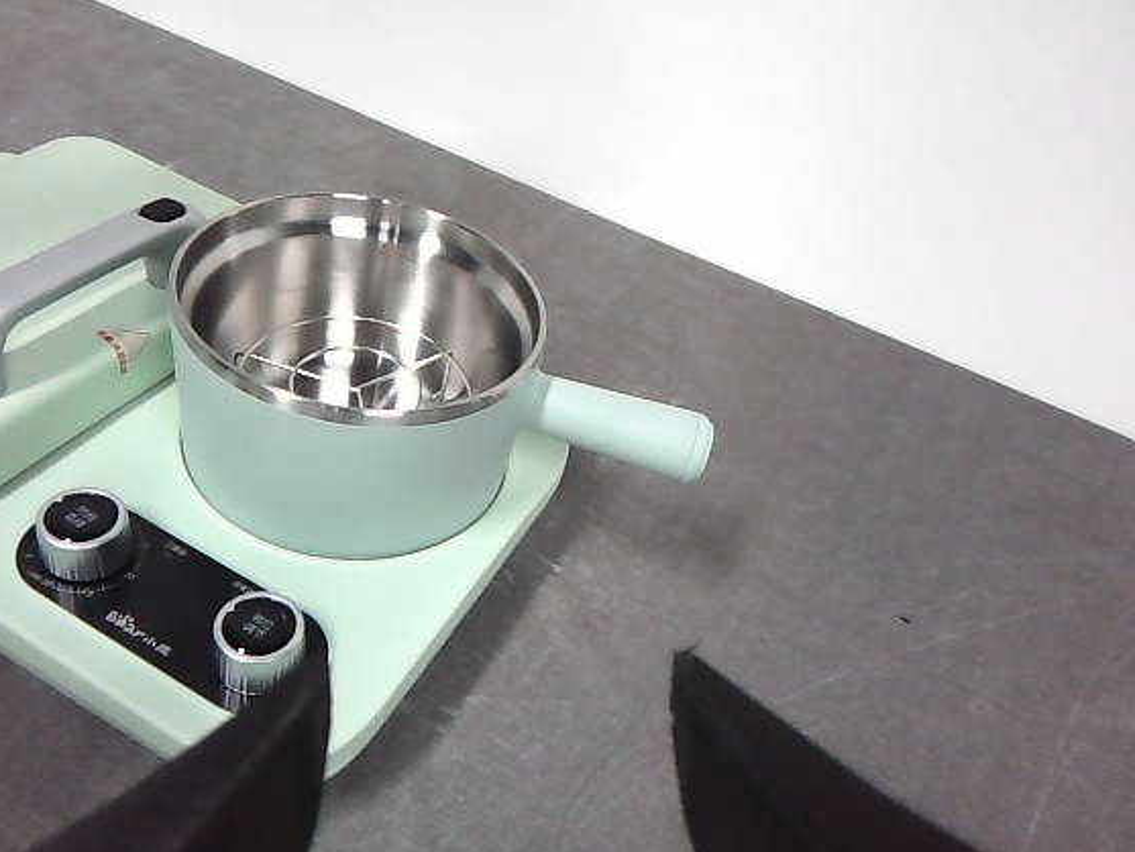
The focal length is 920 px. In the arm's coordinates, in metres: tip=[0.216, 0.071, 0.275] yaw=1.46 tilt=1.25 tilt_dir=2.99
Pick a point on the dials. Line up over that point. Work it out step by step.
Dials: at (174, 579)
Where the gripper would land: below the image
Error right in the image: about -0.103 m
Error up in the image: about 0.177 m
Image right, in the arm's axes = (cos(yaw), sin(yaw)) = (cos(1.46), sin(1.46)) = (0.111, 0.994)
Image up, in the arm's axes = (-sin(yaw), cos(yaw)) = (-0.994, 0.111)
Move = error right * image right + error up * image up = -0.103 * (0.111, 0.994) + 0.177 * (-0.994, 0.111) = (-0.187, -0.083) m
Target = tip + move = (0.216, 0.071) + (-0.187, -0.083) = (0.029, -0.012) m
Length of the move = sqrt((-0.187)^2 + (-0.083)^2) = 0.205 m
Lined up before moving (within 0.02 m)? 0.205 >= 0.02, so no
